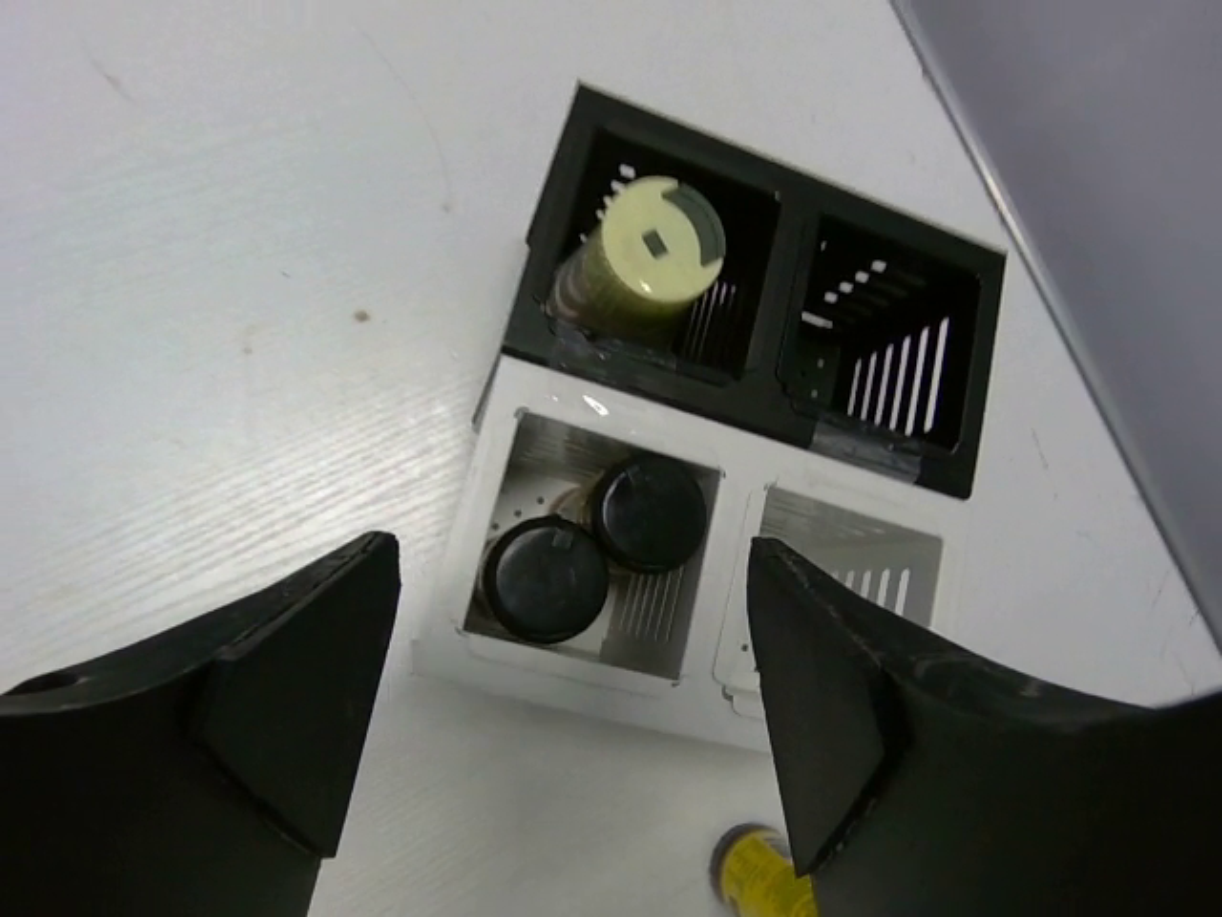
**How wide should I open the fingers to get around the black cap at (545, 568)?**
That'd be about 1.6in.

